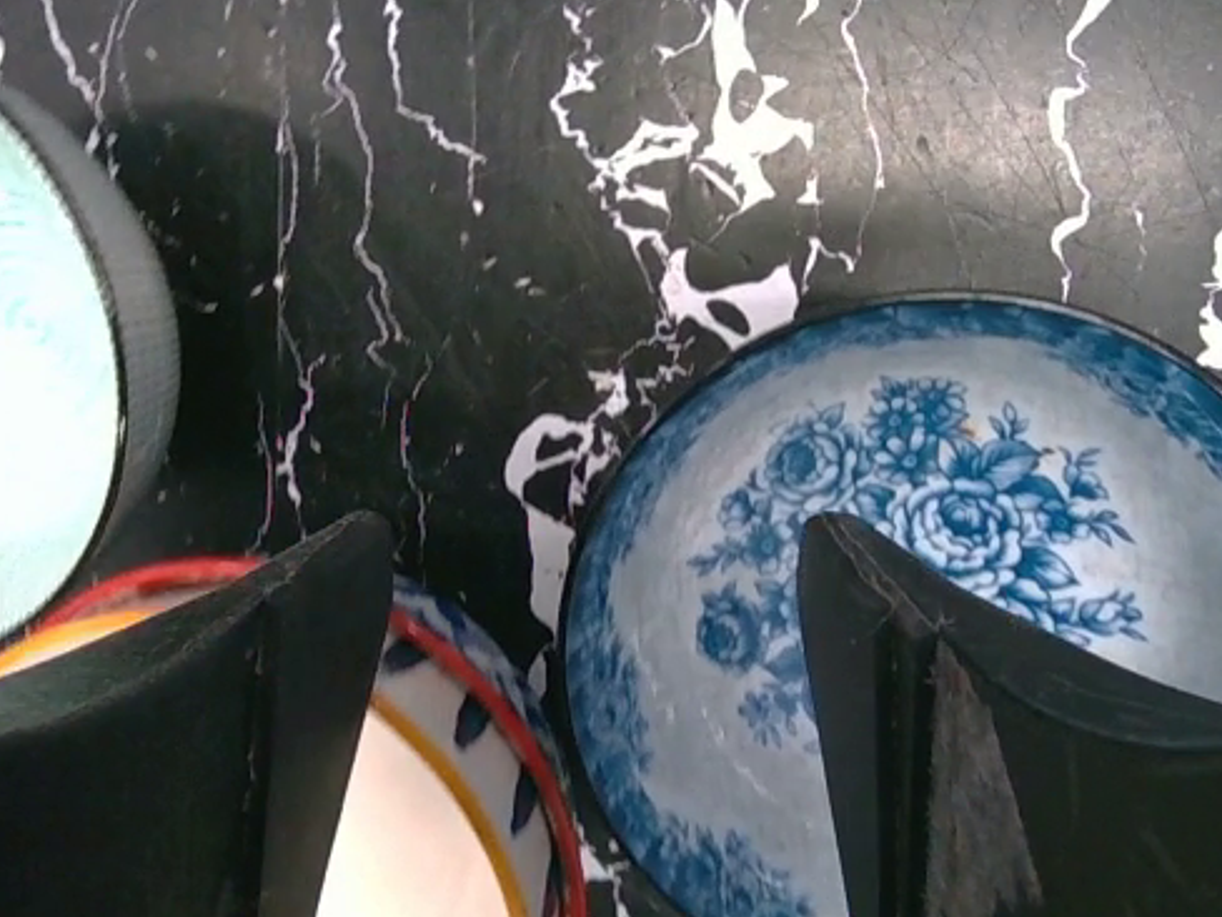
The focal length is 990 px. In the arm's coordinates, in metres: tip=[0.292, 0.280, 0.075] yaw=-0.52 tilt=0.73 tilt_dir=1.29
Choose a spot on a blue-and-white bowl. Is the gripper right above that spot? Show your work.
Blue-and-white bowl: at (1032, 447)
Going straight down, the gripper lands at: (596, 528)
Error right in the image ≈ 0.071 m
Error up in the image ≈ 0.007 m
Image right, in the arm's axes = (cos(yaw), sin(yaw)) = (cos(-0.52), sin(-0.52)) = (0.868, -0.497)
Image up, in the arm's axes = (-sin(yaw), cos(yaw)) = (0.497, 0.868)
Move = error right · image right + error up · image up = 0.071 · (0.868, -0.497) + 0.007 · (0.497, 0.868) = (0.065, -0.029) m
Target = tip + move = (0.292, 0.280) + (0.065, -0.029) = (0.357, 0.251) m
Length of the move = √(0.065² + (-0.029)²) = 0.071 m
Lined up (within 0.02 m)? 0.071 ≥ 0.02, so no
